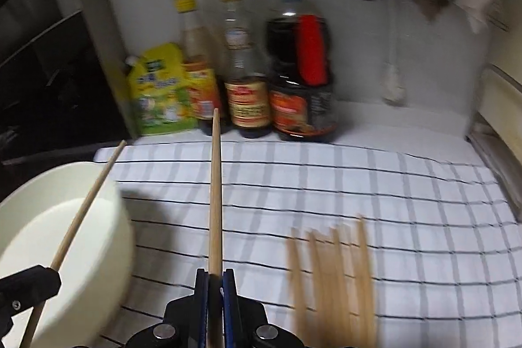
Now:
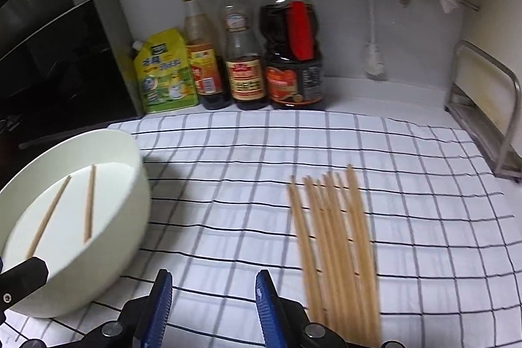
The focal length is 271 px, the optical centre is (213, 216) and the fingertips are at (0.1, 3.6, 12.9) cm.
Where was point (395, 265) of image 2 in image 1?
[399, 334]
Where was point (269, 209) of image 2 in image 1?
[265, 270]
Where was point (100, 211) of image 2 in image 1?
[79, 258]
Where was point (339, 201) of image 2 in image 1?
[346, 263]
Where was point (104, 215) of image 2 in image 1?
[84, 263]
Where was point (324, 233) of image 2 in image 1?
[326, 307]
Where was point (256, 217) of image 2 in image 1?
[250, 281]
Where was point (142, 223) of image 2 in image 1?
[122, 278]
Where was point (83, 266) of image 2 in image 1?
[60, 323]
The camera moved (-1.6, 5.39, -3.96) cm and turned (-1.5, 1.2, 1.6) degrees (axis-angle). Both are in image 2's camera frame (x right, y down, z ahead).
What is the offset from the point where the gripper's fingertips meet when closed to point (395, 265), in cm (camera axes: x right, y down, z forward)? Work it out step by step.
Match in image 1: (399, 334)
Lens distortion: too large to triangulate
Depth by eye: about 22.0 cm
Right of the camera: about 17.9 cm
Down from the camera: about 4.8 cm
Offset = (right, down, depth) - fingertips = (17.9, 4.8, 22.0) - (0.1, 3.6, 12.9) = (17.8, 1.2, 9.1) cm
Is that point where the fingertips would close? no
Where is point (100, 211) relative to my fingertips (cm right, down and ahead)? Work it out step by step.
Match in image 1: (79, 258)
Lens distortion: too large to triangulate
Depth by eye: about 33.1 cm
Right of the camera: about -14.7 cm
Down from the camera: about -0.7 cm
Offset = (right, down, depth) - fingertips = (-14.7, -0.7, 33.1) - (0.1, 3.6, 12.9) = (-14.8, -4.3, 20.2) cm
Is that point where the fingertips would close? no
